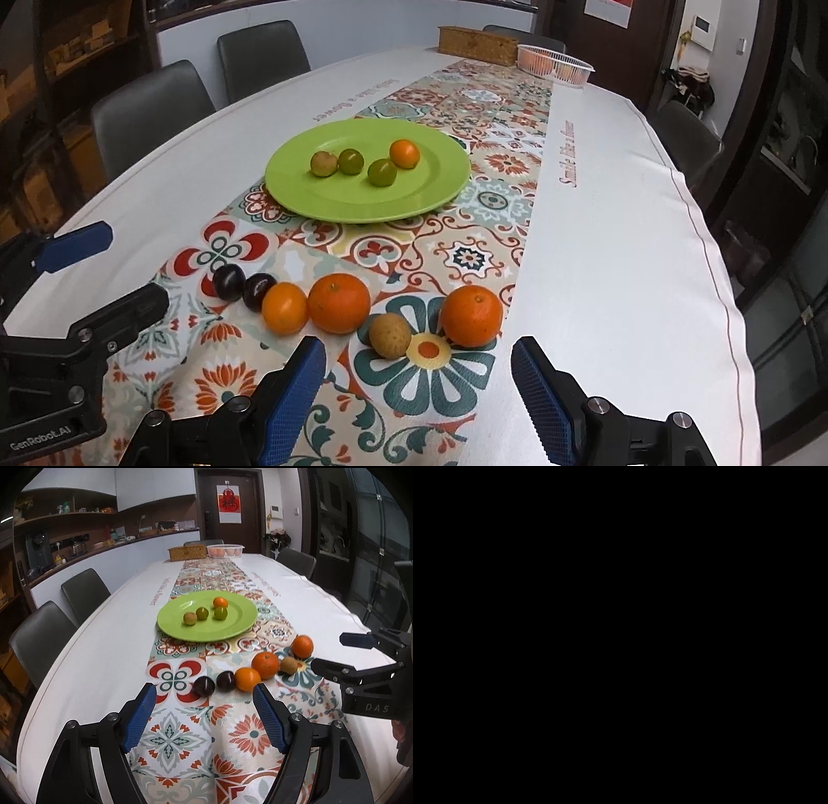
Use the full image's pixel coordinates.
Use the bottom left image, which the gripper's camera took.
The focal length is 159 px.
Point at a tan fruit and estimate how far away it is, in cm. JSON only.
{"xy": [189, 618], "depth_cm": 31.2}
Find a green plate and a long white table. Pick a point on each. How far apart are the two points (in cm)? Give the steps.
Green plate: at (237, 628), depth: about 28.3 cm
Long white table: at (103, 649), depth: about 30.0 cm
Offset in the image plane: about 28.6 cm
Depth offset = 30.0 - 28.3 = 1.7 cm
Straight-line distance = sqrt(offset in the image plane^2 + depth offset^2) = sqrt(28.6^2 + 1.7^2) = 28.7 cm
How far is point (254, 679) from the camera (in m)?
0.188
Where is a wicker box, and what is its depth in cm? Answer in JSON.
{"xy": [187, 552], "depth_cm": 94.0}
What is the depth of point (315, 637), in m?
0.274
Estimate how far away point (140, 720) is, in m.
0.081
